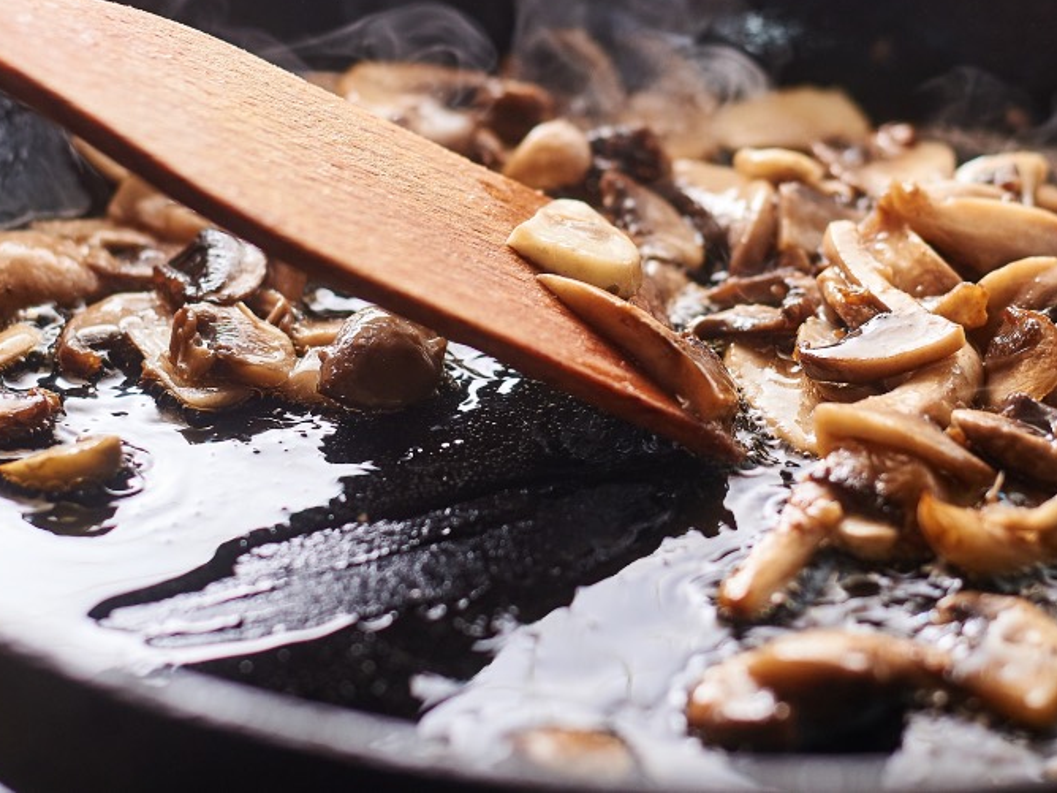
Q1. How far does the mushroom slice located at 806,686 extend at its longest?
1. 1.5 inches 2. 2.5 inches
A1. 1

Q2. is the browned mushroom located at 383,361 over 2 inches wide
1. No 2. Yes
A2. 1

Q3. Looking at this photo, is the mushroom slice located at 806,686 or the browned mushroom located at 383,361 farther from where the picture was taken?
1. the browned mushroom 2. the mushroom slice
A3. 1

